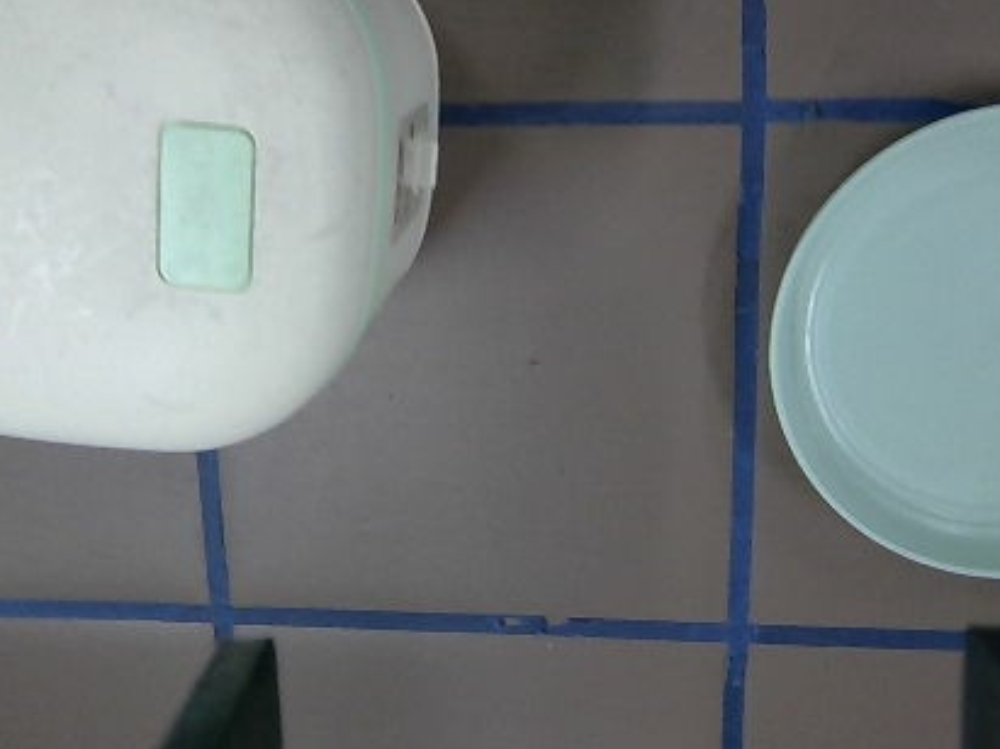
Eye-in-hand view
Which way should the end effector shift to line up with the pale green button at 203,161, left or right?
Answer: left
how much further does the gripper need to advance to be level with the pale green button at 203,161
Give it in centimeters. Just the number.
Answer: 14.8
